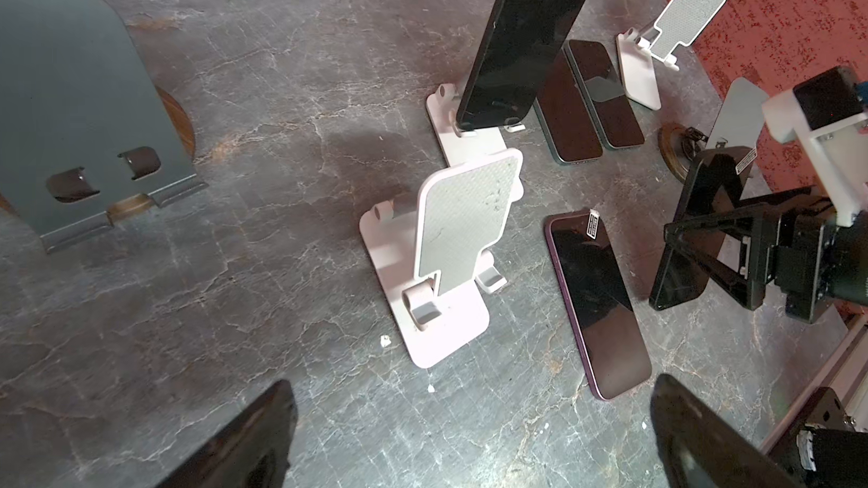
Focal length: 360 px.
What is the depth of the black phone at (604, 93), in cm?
45.3
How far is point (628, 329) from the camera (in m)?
0.328
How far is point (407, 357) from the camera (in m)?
0.244
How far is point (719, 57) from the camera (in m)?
0.664
